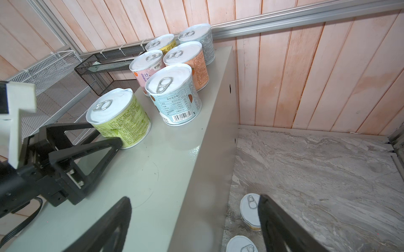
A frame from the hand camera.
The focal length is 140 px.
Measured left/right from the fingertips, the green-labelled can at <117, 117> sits 101 millimetres to the left.
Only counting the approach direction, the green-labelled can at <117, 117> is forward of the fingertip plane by 120 millimetres.
